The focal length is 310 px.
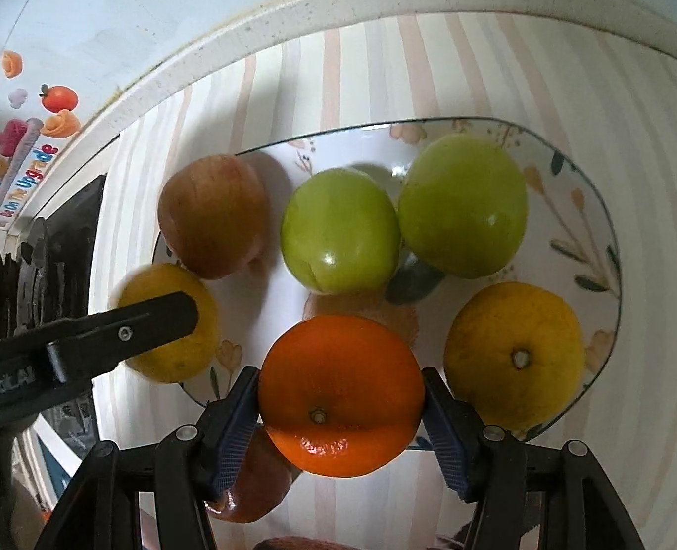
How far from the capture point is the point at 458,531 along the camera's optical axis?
0.411ft

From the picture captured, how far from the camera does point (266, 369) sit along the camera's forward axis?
0.10 meters

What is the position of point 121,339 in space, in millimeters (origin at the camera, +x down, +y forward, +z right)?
(21, 85, -75)

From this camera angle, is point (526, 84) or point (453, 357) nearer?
point (453, 357)

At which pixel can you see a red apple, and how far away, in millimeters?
[212, 215], 133 millimeters

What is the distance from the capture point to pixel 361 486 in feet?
0.49

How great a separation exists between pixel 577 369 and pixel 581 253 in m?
0.07

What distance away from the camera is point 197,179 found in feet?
0.43

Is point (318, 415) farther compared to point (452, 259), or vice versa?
point (452, 259)

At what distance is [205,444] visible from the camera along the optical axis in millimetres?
65

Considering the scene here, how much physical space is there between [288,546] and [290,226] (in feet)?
0.74

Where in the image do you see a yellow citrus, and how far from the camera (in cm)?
(513, 353), 8.0 cm

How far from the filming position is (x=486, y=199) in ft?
0.32

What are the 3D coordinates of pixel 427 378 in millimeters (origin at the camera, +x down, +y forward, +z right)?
(36, 100, 32)

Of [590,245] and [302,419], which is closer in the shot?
[302,419]

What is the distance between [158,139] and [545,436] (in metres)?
0.40

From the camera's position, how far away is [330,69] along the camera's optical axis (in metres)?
0.20

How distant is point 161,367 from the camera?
0.402 feet

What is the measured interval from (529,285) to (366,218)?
67 millimetres
